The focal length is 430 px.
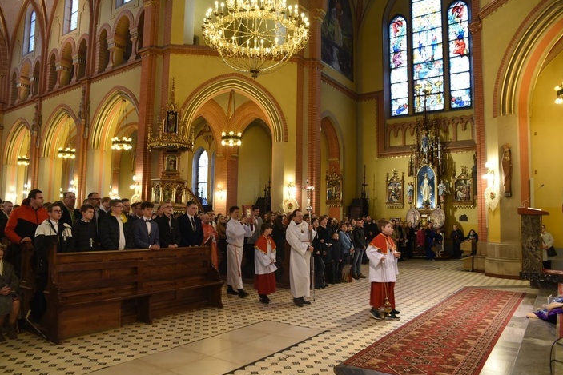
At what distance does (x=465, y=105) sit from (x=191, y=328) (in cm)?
1730

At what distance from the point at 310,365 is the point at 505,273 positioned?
361 inches

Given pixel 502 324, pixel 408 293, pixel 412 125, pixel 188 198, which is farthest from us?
pixel 412 125

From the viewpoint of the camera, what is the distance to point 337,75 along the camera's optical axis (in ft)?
65.0

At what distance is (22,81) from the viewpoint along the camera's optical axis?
2396 centimetres

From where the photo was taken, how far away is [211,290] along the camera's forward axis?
25.0 ft

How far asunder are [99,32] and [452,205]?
1755 cm

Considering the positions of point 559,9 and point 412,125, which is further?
point 412,125

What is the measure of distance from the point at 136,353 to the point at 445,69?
1906 centimetres

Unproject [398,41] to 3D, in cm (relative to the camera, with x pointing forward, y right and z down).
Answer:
(2136, 583, -732)

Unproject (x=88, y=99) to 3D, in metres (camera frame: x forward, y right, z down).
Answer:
(19.12, -8.75, -3.99)

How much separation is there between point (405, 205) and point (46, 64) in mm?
19676

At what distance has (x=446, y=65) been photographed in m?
19.8

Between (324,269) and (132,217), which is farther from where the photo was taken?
(324,269)

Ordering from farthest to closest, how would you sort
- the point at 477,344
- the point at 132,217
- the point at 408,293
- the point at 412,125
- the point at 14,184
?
the point at 14,184, the point at 412,125, the point at 408,293, the point at 132,217, the point at 477,344

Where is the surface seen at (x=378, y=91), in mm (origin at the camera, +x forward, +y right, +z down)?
(21340, 4834, -4801)

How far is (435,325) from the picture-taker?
251 inches

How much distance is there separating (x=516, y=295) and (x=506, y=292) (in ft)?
1.36

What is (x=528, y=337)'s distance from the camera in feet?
17.5

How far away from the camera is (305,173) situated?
1576 centimetres

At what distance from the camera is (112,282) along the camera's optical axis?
604cm

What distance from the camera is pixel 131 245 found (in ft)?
22.6

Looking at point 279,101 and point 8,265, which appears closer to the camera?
point 8,265
